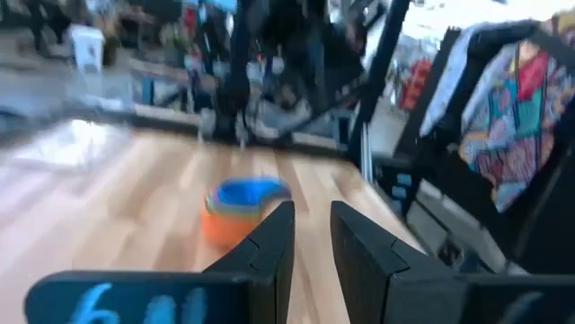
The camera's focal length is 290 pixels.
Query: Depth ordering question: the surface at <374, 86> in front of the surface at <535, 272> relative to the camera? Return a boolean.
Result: true
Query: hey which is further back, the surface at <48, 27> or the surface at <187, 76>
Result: the surface at <48, 27>
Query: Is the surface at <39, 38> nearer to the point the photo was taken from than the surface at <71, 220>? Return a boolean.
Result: false
